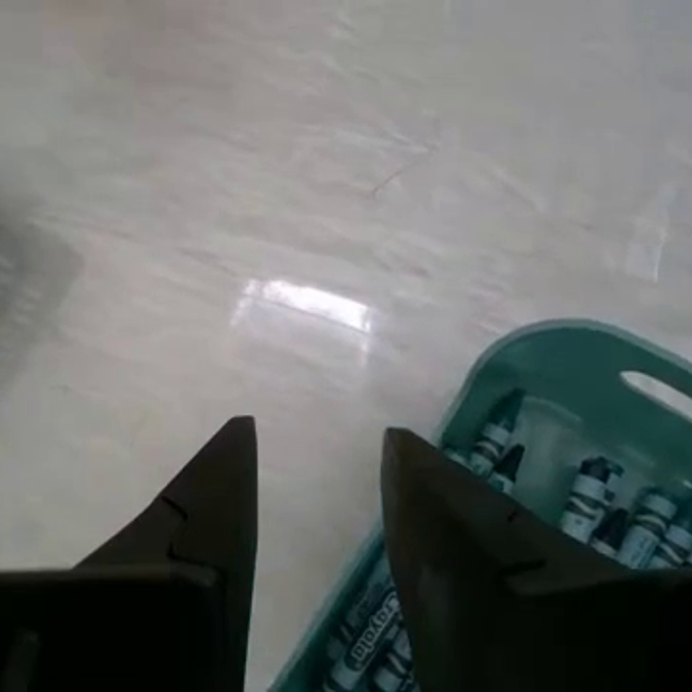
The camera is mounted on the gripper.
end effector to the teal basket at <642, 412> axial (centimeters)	6.4
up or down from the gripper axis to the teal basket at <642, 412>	down
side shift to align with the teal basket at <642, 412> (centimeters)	right: 9.8
